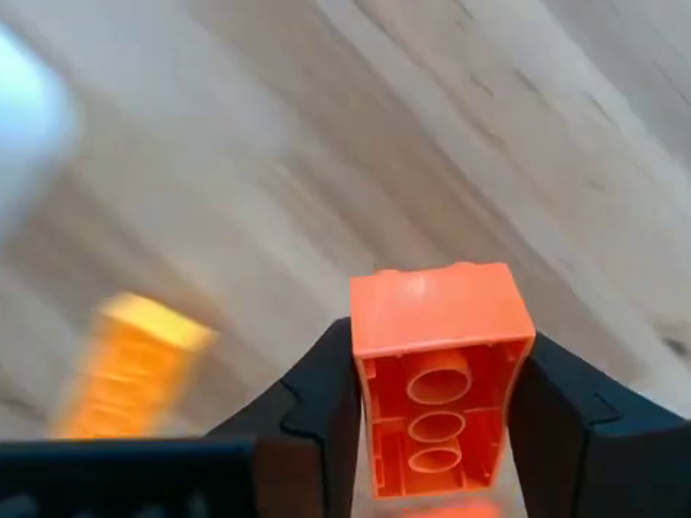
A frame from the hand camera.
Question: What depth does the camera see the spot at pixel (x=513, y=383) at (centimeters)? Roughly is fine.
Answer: 8

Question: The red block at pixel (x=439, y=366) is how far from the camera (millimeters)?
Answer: 83

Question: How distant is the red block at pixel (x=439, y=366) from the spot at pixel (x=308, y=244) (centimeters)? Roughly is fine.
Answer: 11

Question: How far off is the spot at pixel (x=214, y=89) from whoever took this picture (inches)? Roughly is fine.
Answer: 7

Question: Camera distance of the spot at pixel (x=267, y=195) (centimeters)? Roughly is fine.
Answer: 19

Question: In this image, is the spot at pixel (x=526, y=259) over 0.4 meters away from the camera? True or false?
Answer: False.

